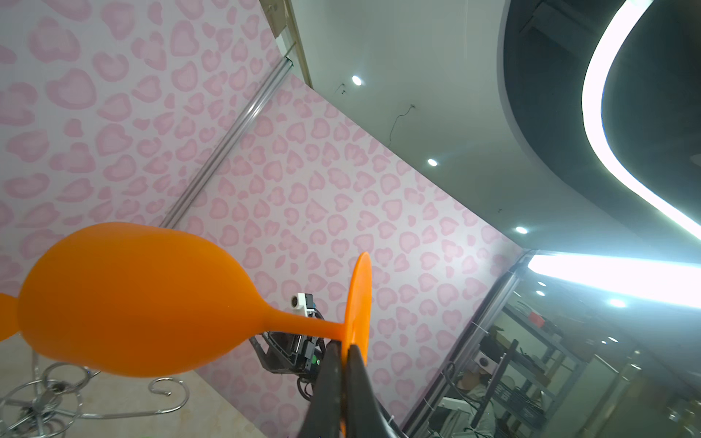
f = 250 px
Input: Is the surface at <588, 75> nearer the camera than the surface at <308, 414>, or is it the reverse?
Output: The surface at <308, 414>
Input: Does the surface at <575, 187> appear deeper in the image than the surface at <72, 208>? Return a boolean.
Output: True
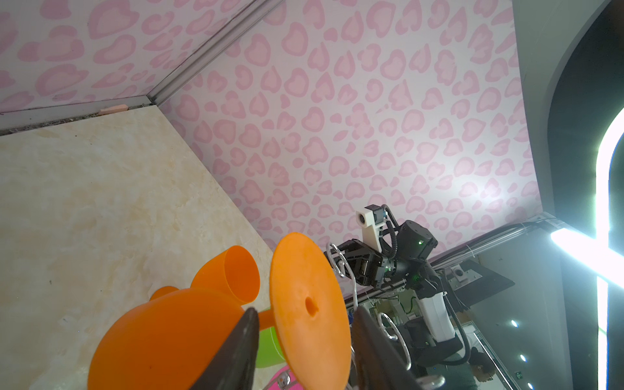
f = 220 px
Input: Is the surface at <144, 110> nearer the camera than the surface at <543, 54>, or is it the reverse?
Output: The surface at <144, 110>
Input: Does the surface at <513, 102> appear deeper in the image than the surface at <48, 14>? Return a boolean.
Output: True
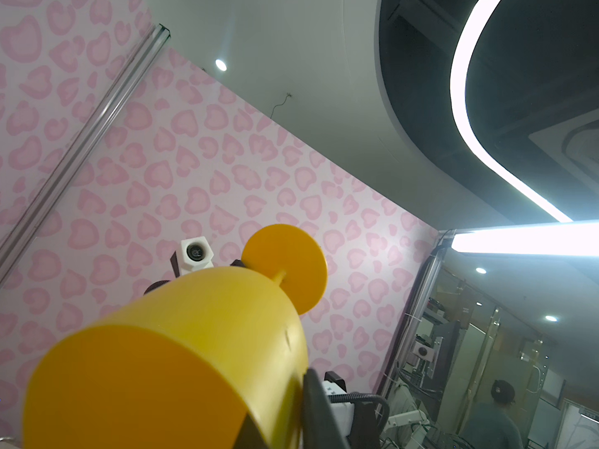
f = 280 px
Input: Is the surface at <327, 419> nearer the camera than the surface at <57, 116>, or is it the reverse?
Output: The surface at <327, 419>
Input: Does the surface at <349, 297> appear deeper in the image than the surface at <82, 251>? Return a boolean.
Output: True
